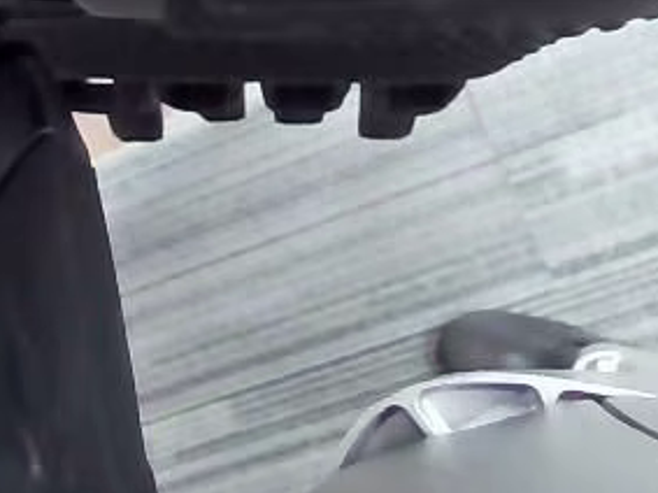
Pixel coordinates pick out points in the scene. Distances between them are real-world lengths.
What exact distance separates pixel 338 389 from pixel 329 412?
20 millimetres

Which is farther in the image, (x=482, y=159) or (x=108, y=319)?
(x=482, y=159)

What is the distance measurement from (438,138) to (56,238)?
0.57 meters

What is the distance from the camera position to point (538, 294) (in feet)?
1.91

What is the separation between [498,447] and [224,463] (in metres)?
0.50

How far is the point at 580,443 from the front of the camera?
0.13 m

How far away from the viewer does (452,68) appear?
3.28 inches

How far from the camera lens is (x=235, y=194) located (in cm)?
62.8

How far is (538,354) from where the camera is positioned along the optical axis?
0.55 metres

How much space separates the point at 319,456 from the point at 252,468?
57 millimetres

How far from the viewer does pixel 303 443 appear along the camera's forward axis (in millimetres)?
582

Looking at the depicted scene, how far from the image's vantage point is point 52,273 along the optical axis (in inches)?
2.43

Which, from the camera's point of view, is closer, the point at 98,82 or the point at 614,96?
the point at 98,82

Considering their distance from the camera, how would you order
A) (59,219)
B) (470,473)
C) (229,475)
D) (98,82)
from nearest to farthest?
(59,219) < (98,82) < (470,473) < (229,475)

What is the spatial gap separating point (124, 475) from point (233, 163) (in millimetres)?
571

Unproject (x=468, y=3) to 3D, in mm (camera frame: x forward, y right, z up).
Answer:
(64, 12, 21)

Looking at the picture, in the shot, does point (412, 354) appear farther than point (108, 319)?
Yes

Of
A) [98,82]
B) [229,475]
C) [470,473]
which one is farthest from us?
[229,475]

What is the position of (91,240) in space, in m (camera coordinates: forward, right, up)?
(0.070, -0.025, 0.001)

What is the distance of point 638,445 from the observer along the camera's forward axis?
13.1cm

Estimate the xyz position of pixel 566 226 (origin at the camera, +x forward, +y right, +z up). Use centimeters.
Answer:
(58.8, 17.8, 1.4)

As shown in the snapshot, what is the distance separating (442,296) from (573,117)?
173 millimetres

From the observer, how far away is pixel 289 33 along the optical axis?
0.07 metres
